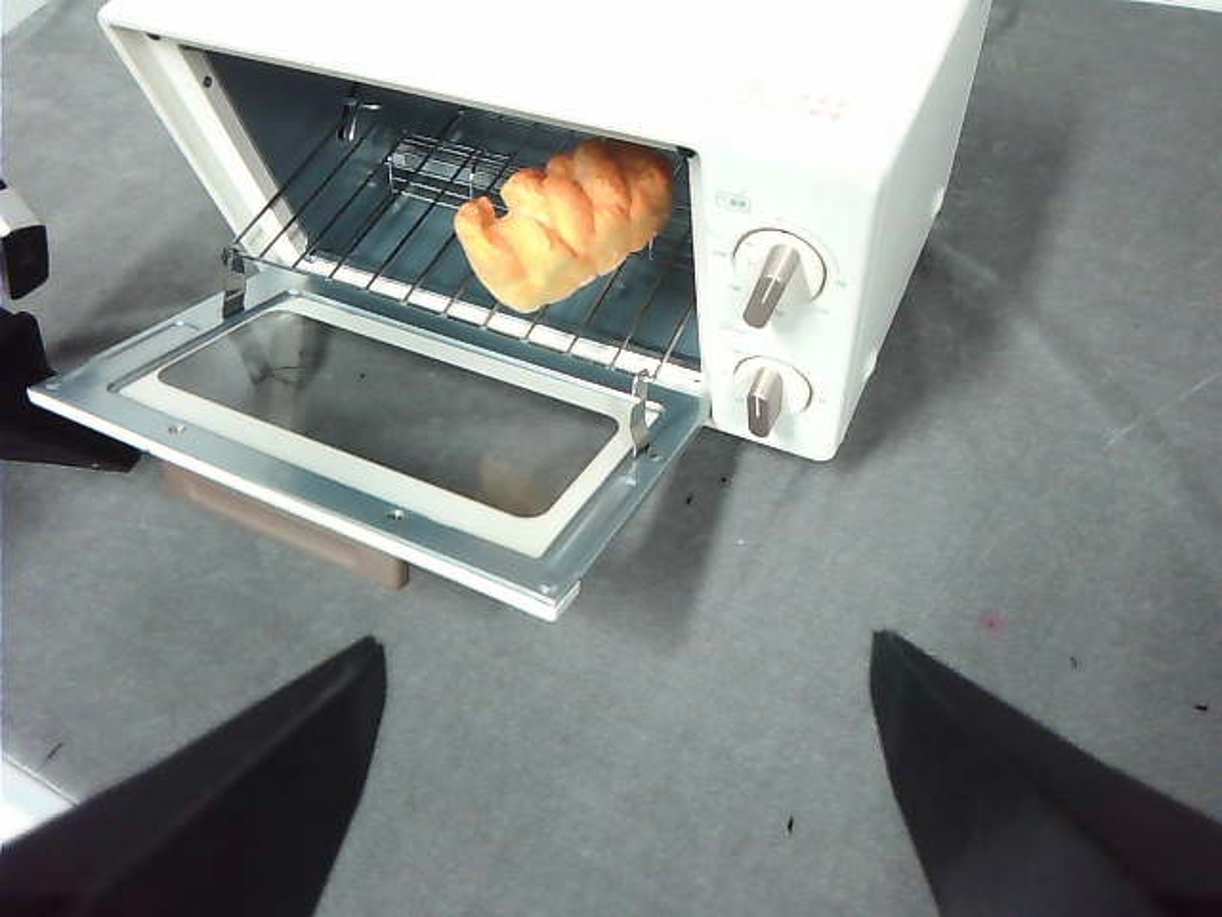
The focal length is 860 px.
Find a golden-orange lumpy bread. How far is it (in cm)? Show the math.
Pixel: (568, 224)
Edges: (542, 168), (603, 275)
Size in the image = √((603 - 542)² + (275 - 168)²) = 123 px
Physical size ≈ 5.4 cm
Distance from the camera = focal length × physical size / size in the image = 860 × 5.4 / 123 = 37.8 cm
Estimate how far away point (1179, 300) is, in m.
0.490
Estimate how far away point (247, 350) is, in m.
0.505
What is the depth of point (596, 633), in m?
0.423
